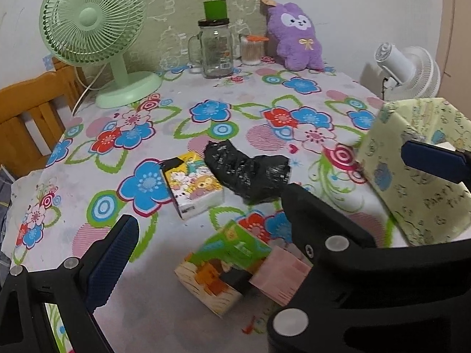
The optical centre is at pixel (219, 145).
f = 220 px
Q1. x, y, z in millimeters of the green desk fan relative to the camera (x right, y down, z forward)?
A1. (-218, -245, 267)

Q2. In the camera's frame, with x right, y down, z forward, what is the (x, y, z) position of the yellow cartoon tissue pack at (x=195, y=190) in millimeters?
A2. (-27, 36, 221)

